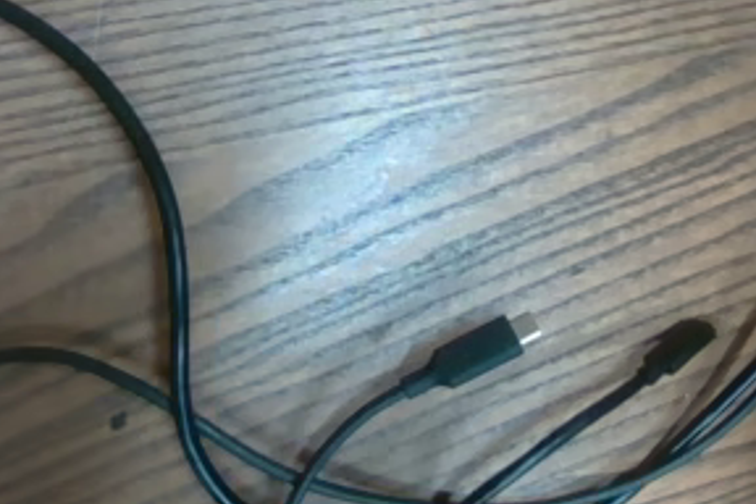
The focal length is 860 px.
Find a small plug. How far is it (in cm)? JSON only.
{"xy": [492, 345], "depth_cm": 25.5}
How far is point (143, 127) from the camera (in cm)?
23.1
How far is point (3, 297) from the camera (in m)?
0.23
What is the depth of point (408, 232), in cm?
25.2
